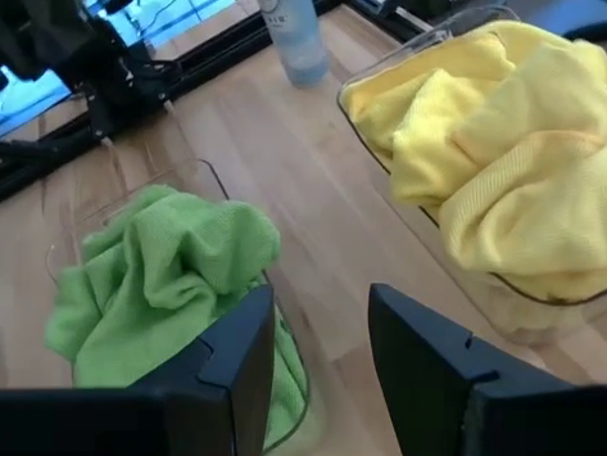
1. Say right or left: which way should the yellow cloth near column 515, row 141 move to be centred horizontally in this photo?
Left
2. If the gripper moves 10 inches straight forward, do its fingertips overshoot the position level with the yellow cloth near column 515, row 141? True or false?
True
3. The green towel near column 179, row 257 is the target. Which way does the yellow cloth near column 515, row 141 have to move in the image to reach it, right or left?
Left
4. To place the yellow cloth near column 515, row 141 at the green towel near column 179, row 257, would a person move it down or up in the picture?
Down
